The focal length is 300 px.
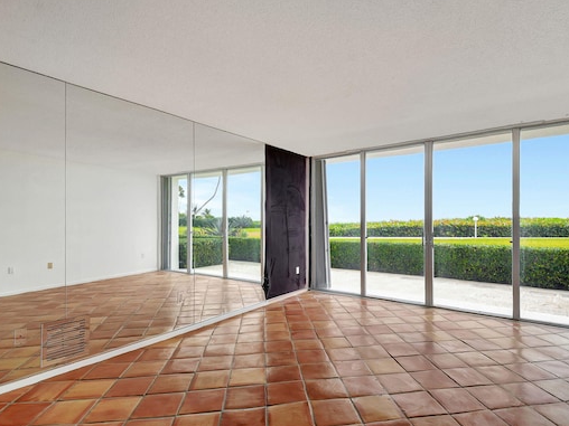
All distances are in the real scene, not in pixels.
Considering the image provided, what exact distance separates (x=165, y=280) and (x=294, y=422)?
7.53ft

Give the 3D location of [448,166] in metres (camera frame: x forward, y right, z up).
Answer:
(4.20, 2.36, 0.67)

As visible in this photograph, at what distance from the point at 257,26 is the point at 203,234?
274 centimetres

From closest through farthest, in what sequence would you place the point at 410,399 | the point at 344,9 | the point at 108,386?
the point at 344,9
the point at 410,399
the point at 108,386

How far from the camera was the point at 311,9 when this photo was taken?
169 centimetres

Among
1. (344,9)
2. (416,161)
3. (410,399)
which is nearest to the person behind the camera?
(344,9)

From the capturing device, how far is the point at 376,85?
2588 mm

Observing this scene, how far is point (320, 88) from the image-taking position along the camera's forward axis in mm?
2686

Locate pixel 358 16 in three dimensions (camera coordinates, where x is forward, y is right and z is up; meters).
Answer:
(1.72, 0.43, 1.13)

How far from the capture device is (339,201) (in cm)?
533

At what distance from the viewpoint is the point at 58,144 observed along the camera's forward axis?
275cm

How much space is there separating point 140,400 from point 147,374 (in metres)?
0.42

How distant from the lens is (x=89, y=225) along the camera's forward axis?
297 cm

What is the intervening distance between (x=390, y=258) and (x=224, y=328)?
2701 millimetres

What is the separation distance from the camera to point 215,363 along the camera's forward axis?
275 centimetres

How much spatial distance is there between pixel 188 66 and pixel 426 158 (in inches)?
134

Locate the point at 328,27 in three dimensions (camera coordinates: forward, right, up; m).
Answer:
(1.83, 0.27, 1.12)

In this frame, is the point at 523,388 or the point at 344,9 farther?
the point at 523,388

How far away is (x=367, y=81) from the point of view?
251 cm

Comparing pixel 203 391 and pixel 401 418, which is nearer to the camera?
pixel 401 418

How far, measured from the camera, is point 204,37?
200 centimetres

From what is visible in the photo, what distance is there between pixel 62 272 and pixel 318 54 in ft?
8.99
